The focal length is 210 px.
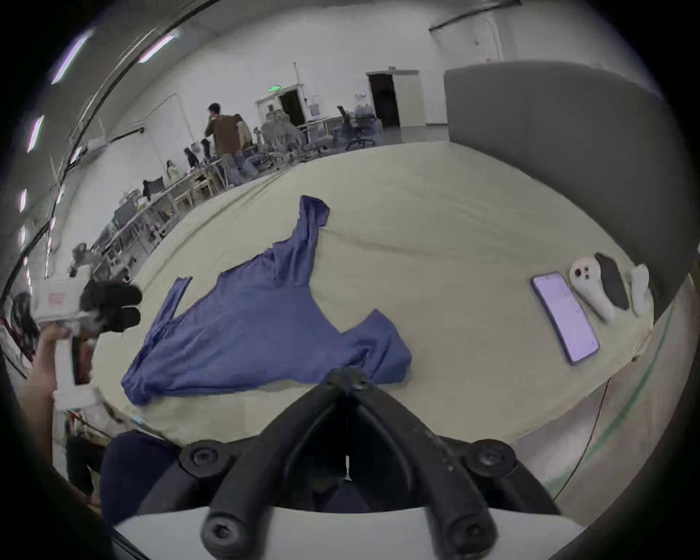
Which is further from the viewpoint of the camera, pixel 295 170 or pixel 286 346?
pixel 295 170

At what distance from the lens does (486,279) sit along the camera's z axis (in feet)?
0.944

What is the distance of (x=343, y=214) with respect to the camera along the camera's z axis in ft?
1.705

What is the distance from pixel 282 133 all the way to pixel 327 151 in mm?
896

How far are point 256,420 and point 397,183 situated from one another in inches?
27.21

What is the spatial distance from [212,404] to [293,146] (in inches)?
158.98

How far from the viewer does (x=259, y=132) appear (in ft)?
12.100

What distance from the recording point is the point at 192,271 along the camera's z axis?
1.701ft

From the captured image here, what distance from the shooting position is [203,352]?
0.297 m

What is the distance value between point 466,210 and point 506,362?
14.59 inches

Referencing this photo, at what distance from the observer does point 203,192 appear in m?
3.985

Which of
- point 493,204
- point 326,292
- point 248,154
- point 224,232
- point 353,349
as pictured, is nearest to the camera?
point 353,349

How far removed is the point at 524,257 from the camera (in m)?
0.298

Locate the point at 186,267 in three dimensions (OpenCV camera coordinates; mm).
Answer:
(-546, -43, 552)

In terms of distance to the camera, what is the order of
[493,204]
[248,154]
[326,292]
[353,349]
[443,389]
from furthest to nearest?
[248,154]
[493,204]
[326,292]
[353,349]
[443,389]

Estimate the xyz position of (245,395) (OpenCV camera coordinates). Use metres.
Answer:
(-0.151, 0.166, 0.244)

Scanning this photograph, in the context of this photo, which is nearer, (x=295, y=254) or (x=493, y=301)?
(x=493, y=301)

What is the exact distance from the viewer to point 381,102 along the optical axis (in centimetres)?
483.3

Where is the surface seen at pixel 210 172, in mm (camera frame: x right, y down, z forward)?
(-3415, -2631, 3868)

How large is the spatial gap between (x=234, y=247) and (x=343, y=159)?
2.666 ft

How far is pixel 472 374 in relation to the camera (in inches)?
8.00

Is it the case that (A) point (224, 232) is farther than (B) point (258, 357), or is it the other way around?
(A) point (224, 232)

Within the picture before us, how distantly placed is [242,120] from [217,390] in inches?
232.50
